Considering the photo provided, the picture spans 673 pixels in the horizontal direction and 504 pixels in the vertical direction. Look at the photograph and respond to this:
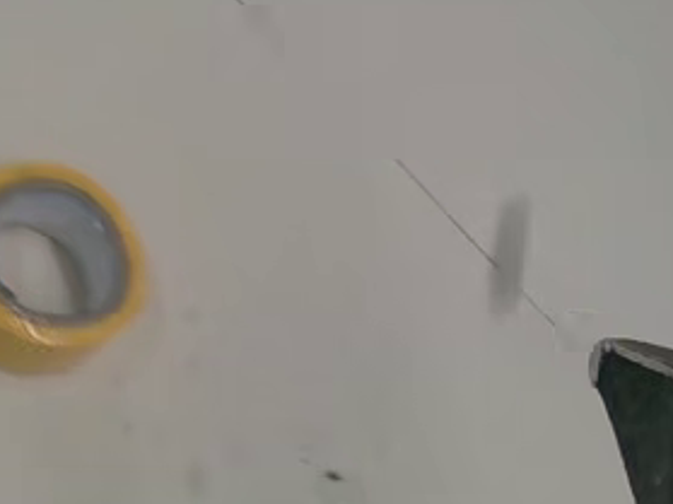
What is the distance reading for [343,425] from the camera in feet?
0.87

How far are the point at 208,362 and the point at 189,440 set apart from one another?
0.075ft

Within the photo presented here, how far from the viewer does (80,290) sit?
0.22 meters

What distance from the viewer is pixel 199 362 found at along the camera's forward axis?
24.4cm

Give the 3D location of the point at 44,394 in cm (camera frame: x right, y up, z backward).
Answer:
(-6.7, -3.3, -21.2)

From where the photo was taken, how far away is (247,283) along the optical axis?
0.876 ft

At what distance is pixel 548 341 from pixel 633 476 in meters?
0.25

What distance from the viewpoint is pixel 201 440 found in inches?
9.21

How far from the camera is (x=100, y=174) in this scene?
0.25m

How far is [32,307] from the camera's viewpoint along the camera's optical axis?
0.21 meters

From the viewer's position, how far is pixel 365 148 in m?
0.33

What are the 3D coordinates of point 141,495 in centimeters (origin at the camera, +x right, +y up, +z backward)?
(-4.6, -5.7, -21.7)

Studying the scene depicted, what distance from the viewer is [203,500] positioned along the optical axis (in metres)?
0.23

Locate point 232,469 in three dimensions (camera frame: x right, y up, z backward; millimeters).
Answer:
(-26, -55, -236)
